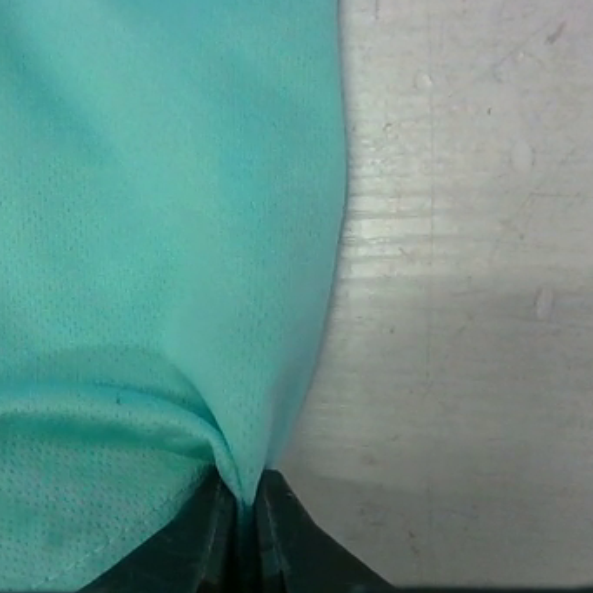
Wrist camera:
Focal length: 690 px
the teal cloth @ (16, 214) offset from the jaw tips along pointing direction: 4.3cm
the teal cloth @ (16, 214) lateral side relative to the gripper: Left
